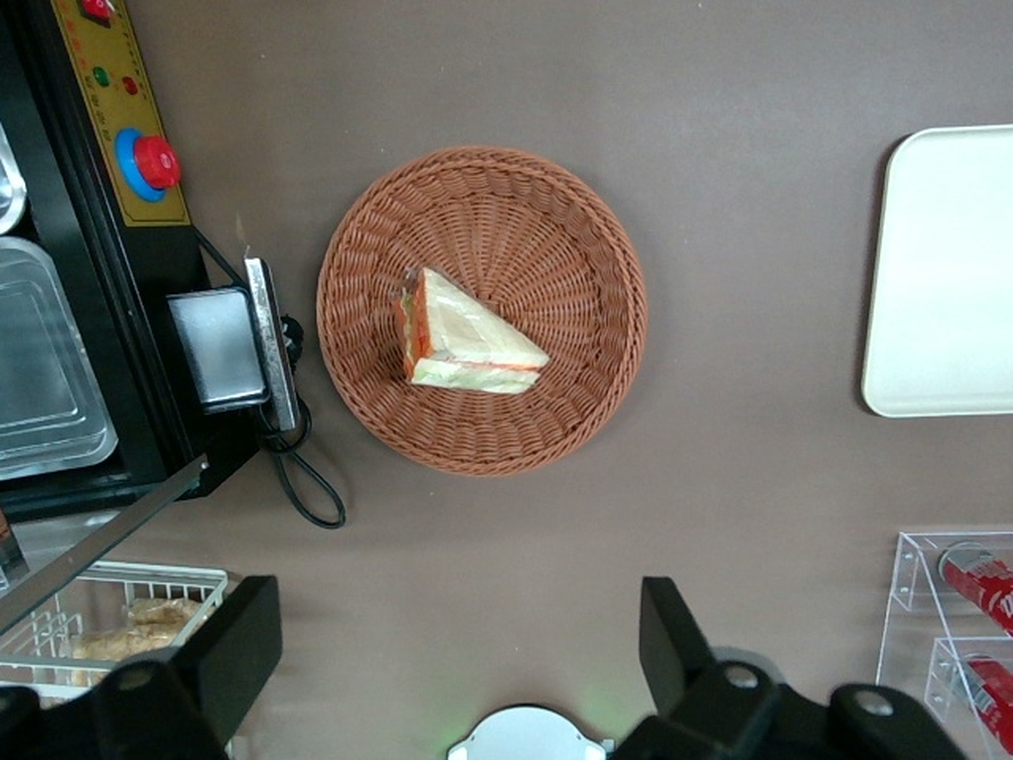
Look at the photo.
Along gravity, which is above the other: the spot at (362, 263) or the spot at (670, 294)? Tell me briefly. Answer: Of the spot at (362, 263) and the spot at (670, 294), the spot at (362, 263) is higher.
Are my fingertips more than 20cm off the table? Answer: Yes.
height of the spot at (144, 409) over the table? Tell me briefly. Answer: Measured up from the table, the spot at (144, 409) is at 13.9cm.
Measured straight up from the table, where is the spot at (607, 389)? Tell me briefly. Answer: Relative to the table, the height of the spot at (607, 389) is 5.0cm.
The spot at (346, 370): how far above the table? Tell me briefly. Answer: The spot at (346, 370) is 4.9cm above the table.
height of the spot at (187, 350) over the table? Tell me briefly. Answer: Measured up from the table, the spot at (187, 350) is at 7.4cm.
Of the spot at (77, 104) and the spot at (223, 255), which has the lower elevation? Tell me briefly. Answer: The one that's lower is the spot at (223, 255).
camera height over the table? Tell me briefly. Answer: The lens's height over the table is 59.3cm.
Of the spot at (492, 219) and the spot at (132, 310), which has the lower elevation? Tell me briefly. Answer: The one that's lower is the spot at (492, 219).
